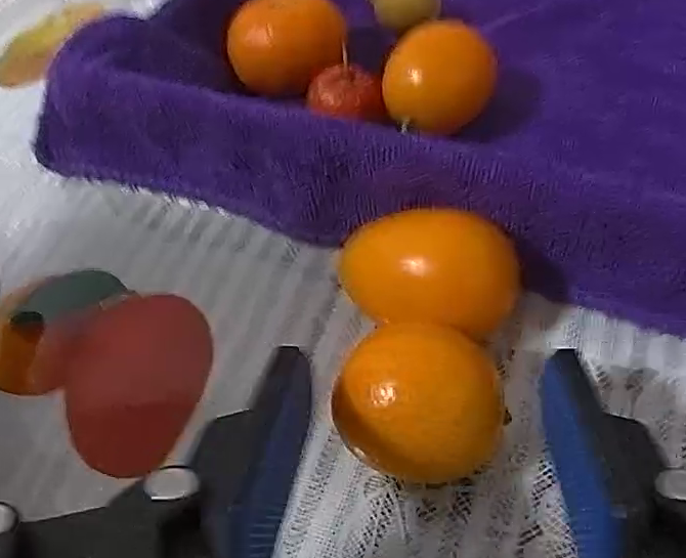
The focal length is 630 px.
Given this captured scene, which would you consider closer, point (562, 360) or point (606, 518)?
point (606, 518)

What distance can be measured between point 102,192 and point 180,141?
44 mm

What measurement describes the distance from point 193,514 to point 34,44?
0.902ft

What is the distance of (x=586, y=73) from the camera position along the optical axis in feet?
0.627

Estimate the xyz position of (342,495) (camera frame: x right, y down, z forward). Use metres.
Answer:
(-0.001, 0.048, 0.134)

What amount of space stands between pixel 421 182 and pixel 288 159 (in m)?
0.035

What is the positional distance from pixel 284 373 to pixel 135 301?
0.081m

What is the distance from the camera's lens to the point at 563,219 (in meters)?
0.130

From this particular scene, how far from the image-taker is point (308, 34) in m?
0.189

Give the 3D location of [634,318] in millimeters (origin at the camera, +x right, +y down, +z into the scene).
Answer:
(69, 11, 141)

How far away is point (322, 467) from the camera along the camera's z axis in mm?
139

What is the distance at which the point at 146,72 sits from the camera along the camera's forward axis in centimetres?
18.2

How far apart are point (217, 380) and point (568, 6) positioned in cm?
18.4

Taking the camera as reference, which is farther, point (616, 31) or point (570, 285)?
point (616, 31)

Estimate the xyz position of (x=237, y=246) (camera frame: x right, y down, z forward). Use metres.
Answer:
(-0.030, -0.009, 0.179)

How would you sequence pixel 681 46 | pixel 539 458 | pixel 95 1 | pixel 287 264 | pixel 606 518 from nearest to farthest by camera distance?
pixel 606 518 → pixel 539 458 → pixel 287 264 → pixel 681 46 → pixel 95 1

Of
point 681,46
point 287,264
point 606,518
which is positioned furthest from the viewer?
point 681,46

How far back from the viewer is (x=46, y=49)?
0.265 meters

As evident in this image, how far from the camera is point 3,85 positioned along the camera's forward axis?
0.840ft

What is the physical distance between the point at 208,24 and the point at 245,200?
73 mm

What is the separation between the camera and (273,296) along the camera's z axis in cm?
16.7

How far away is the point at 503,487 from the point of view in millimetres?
129

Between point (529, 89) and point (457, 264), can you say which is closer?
point (457, 264)
